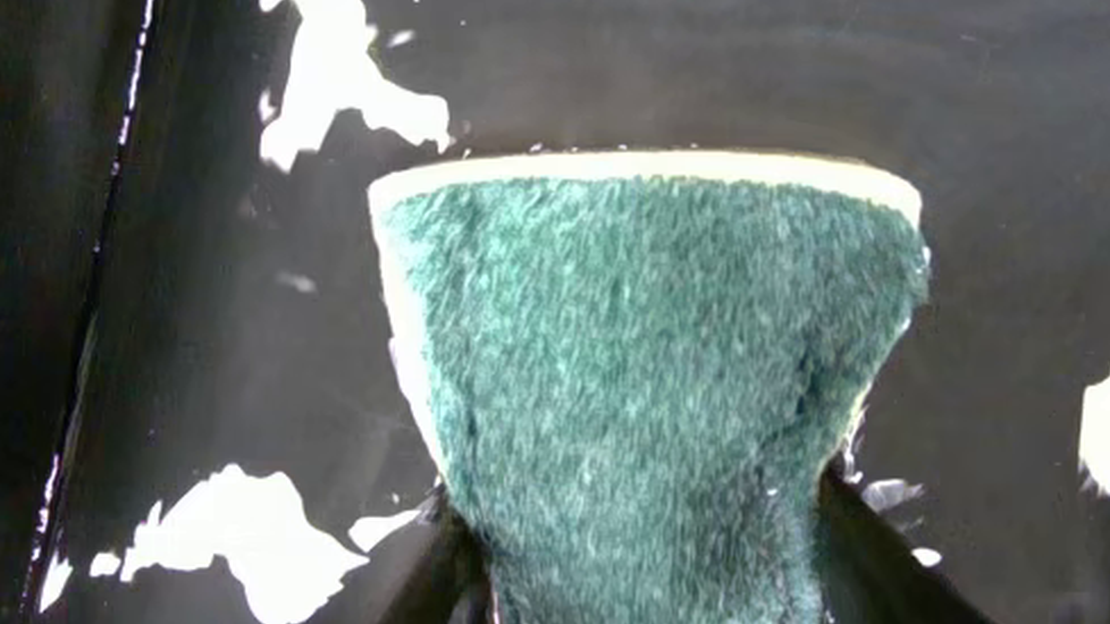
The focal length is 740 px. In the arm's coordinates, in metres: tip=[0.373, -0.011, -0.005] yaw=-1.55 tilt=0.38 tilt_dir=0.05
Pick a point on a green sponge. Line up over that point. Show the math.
Green sponge: pixel (650, 398)
Where the gripper would land: (642, 500)
Error right in the picture ~ 0.001 m
Error up in the picture ~ 0.020 m
Picture right, in the arm's axes = (cos(yaw), sin(yaw)) = (cos(-1.55), sin(-1.55)) = (0.021, -1.000)
Picture up, in the arm's axes = (-sin(yaw), cos(yaw)) = (1.000, 0.021)
Move = error right * picture right + error up * picture up = 0.001 * (0.021, -1.000) + 0.020 * (1.000, 0.021) = (0.020, -0.001) m
Target = tip + move = (0.373, -0.011) + (0.020, -0.001) = (0.393, -0.012) m
Length of the move = sqrt(0.020**2 + (-0.001)**2) = 0.02002 m
Lined up already (within 0.02 m)? 0.02002 >= 0.02, so no
